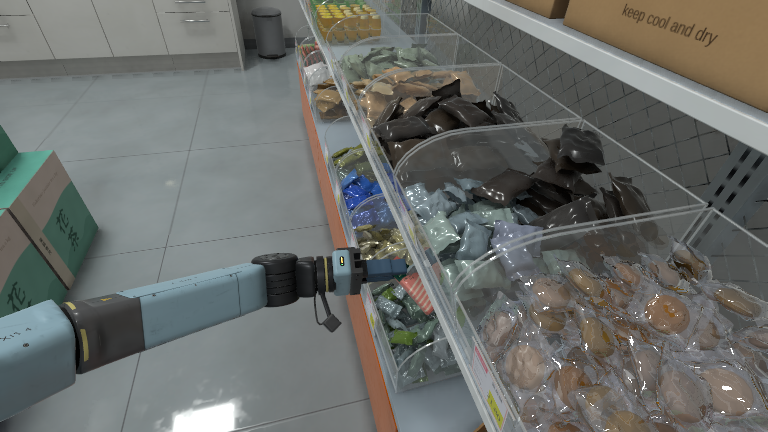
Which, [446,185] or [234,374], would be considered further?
[234,374]

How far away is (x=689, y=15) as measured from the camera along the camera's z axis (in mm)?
326

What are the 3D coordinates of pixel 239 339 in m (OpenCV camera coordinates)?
(-0.474, 0.405, 1.263)

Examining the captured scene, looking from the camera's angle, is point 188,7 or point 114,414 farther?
point 188,7

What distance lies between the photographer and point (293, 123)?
2.468 m

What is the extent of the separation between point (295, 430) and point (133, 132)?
2078 mm

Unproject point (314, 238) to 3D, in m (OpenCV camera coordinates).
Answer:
(-0.297, 0.096, 1.647)

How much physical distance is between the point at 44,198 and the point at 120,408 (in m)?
0.772

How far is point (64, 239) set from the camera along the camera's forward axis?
4.592 ft

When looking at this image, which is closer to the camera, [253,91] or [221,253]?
[221,253]

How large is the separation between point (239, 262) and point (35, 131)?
70.62 inches

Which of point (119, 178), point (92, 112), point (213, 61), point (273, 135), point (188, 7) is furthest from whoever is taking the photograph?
point (213, 61)

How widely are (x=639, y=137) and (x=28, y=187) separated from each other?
176.9 centimetres

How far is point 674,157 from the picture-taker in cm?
78.9

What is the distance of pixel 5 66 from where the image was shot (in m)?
2.788

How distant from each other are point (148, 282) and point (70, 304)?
44.58 inches

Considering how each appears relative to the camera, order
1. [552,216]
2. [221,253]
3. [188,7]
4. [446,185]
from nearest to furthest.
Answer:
[552,216], [446,185], [221,253], [188,7]

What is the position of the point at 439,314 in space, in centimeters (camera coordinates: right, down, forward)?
(7.9, 14.0, 54.6)

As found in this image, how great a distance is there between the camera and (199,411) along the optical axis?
1.084 meters

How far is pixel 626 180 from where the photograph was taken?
22.12 inches

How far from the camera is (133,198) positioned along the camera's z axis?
1814mm

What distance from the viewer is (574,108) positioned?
104.0cm

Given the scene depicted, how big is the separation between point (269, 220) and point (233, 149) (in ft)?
2.303
